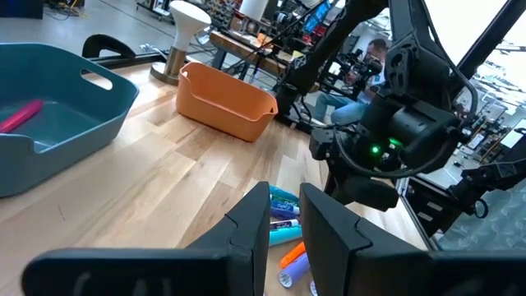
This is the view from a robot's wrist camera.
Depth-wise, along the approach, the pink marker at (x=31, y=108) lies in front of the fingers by 23.7cm.
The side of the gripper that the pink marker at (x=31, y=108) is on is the left.
